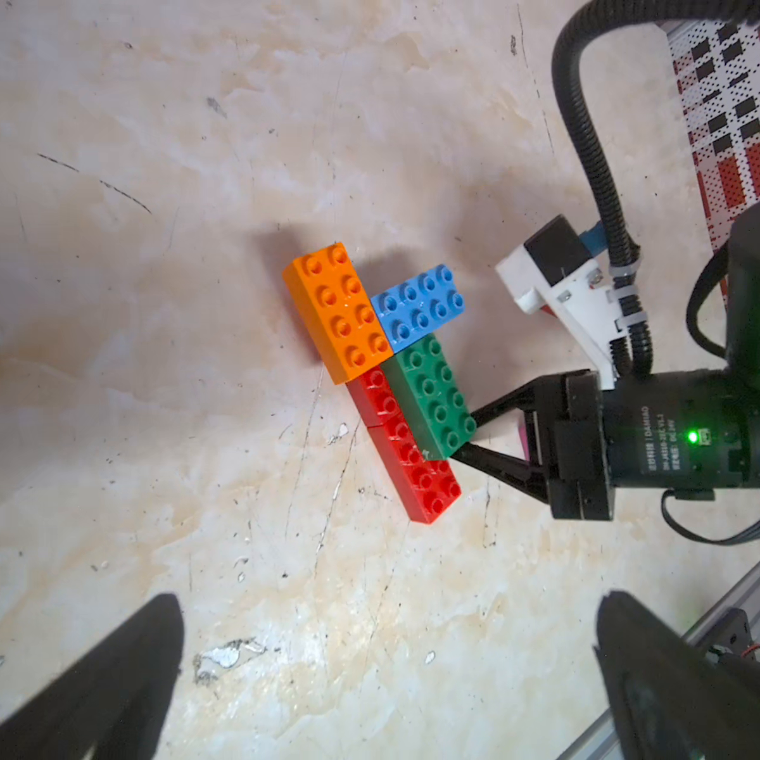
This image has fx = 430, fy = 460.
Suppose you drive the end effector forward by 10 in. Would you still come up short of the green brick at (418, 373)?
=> No
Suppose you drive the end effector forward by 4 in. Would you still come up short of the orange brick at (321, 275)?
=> Yes
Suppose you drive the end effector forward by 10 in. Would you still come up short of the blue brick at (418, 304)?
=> No
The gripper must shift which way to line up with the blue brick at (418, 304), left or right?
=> Right
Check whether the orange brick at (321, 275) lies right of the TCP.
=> No
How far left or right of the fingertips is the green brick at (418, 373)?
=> 17 mm right
